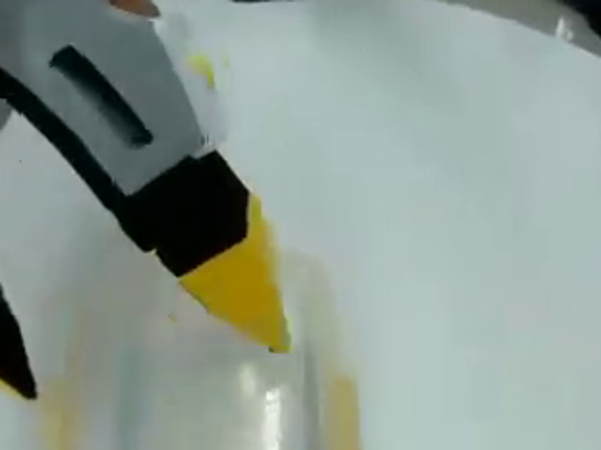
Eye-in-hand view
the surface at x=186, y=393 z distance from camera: 20 cm
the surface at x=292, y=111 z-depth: 34 cm
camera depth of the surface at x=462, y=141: 34 cm
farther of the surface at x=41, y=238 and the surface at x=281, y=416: the surface at x=41, y=238
